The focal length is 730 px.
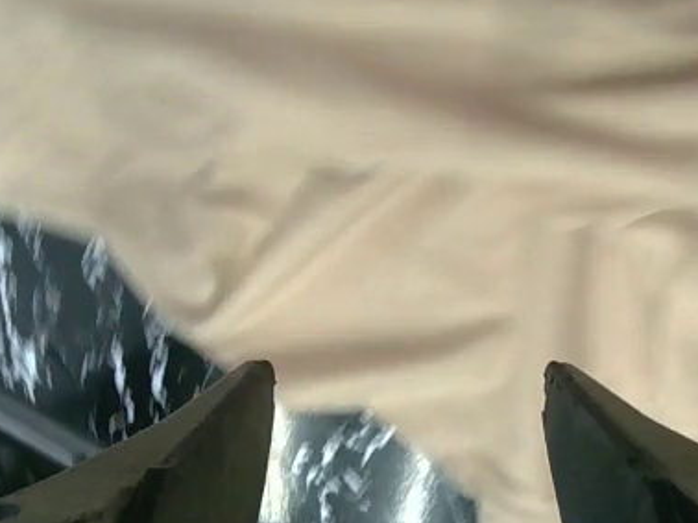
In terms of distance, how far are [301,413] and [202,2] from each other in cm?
21.1

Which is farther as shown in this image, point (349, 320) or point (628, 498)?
point (349, 320)

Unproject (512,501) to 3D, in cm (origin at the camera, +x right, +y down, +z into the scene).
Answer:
(7.8, 11.4, 33.5)

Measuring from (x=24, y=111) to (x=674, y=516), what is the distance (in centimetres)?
42.5

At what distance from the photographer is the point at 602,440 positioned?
0.323 feet

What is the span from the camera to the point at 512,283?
293mm

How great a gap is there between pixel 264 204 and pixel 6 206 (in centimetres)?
20.5

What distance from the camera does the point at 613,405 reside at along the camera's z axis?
111 mm

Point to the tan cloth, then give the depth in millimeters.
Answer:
(460, 109), 278 millimeters

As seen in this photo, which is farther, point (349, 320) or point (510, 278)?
point (349, 320)

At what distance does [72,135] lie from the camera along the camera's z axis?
408 mm

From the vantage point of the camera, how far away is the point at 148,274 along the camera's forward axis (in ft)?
1.370

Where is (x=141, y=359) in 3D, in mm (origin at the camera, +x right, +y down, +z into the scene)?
(-127, 60, 454)

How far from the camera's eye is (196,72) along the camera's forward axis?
13.57 inches

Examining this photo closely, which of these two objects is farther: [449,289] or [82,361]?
[82,361]

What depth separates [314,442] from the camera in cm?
40.0

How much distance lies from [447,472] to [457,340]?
0.077 m

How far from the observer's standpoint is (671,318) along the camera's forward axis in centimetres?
26.1
